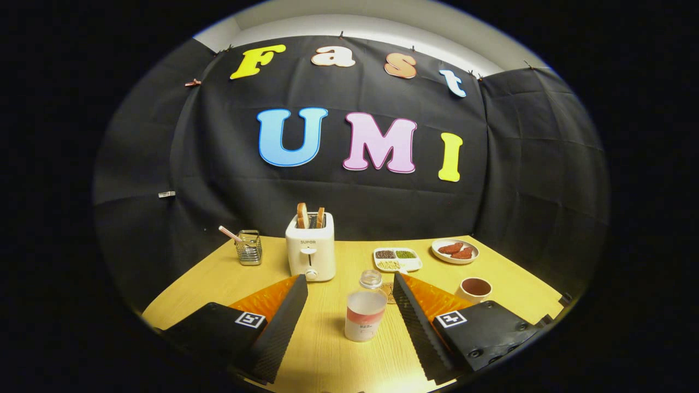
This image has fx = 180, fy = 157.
the depth at the spot at pixel column 286, row 104? Answer in meters. Just the number. 0.628
The spot at pixel column 314, row 113 is how far from the camera? Answer in meters. Just the number. 0.663
Quick one: depth of the spot at pixel column 244, row 303? Answer in meters. Just the number. 0.082
how far is the spot at pixel column 226, row 297 from the spot at pixel column 286, row 104 in real life
Answer in meters. Just the number. 0.827
